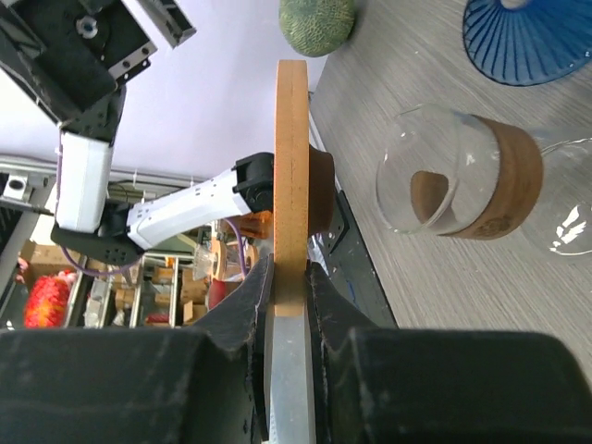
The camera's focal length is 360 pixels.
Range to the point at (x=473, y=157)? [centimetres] roughly 17.4 centimetres
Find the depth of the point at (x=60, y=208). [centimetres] roughly 48.6 centimetres
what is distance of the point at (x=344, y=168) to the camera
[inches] roughly 22.3 inches
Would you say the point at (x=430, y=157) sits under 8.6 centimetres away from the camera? no
